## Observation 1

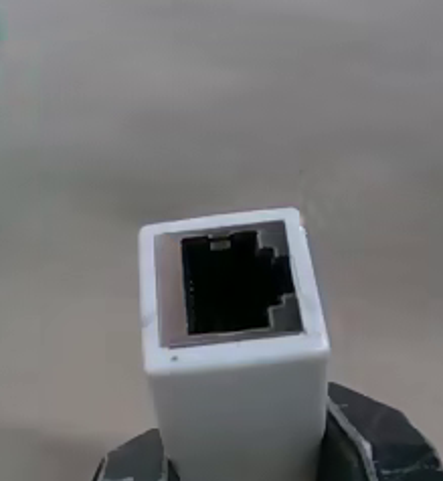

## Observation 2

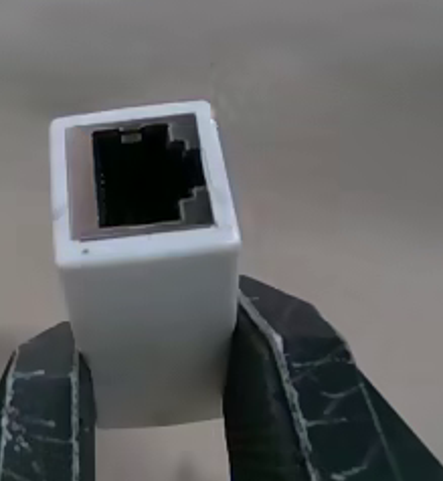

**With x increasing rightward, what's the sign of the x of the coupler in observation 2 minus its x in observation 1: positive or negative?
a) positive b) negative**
b) negative

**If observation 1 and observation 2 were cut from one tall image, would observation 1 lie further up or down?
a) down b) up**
b) up

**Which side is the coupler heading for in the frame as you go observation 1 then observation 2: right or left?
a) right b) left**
b) left

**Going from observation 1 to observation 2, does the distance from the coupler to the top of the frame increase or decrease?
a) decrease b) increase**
a) decrease

